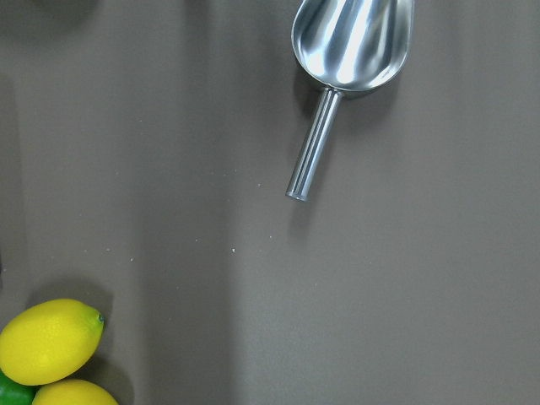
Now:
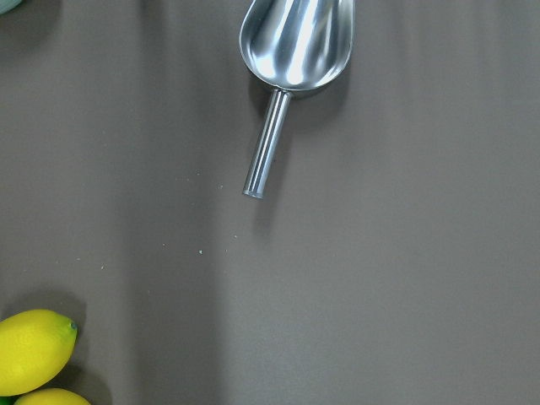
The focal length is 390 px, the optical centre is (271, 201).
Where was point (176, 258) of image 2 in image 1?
[208, 255]
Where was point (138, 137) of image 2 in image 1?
[176, 129]
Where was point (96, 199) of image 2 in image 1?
[129, 189]
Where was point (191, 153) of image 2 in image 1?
[230, 148]
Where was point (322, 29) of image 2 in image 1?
[377, 28]
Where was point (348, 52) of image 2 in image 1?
[404, 54]
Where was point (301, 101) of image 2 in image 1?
[349, 101]
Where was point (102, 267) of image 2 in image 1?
[131, 260]
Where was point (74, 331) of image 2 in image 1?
[101, 324]
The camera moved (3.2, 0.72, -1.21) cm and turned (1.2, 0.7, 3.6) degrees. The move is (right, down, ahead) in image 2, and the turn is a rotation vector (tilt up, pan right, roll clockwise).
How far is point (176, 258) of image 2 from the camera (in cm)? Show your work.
In image 1: (208, 255)
Lens distortion: small
With the camera's turn undone = (208, 255) rotated by (-1.2, -0.7, -3.6) degrees = (207, 267)
Shift in x = 207 - 176 = 31 px
Pixels from centre = 207 - 271 = -64 px
Depth = (focal length × move right - pixels from centre × move ahead) / shift = (390 × 3.2 - (-64) × (-1.21)) / 31 = (1248 - 77.44) / 31 = 1170.56 / 31 = 37.8 cm
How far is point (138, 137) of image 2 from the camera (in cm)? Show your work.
In image 1: (176, 129)
Lens distortion: small
With the camera's turn undone = (176, 129) rotated by (-1.2, -0.7, -3.6) degrees = (167, 143)
Shift in x = 167 - 138 = 29 px
Pixels from centre = 167 - 271 = -104 px
Depth = (focal length × move right - pixels from centre × move ahead) / shift = (390 × 3.2 - (-104) × (-1.21)) / 29 = (1248 - 125.84) / 29 = 1122.16 / 29 = 38.7 cm
